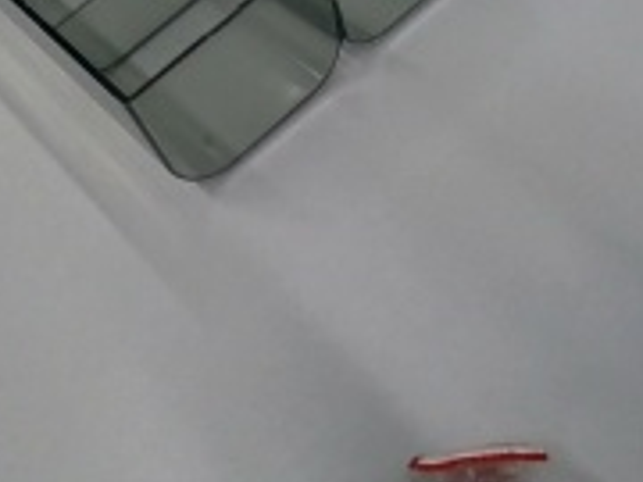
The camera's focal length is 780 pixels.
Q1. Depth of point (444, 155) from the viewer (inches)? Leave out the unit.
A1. 8.1

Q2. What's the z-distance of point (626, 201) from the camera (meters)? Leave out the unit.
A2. 0.188

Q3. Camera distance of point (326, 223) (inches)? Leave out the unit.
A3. 7.9

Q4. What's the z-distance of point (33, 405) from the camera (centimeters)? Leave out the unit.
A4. 19.2

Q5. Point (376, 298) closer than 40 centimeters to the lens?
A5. yes

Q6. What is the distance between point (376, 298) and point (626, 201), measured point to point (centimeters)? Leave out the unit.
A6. 6.3

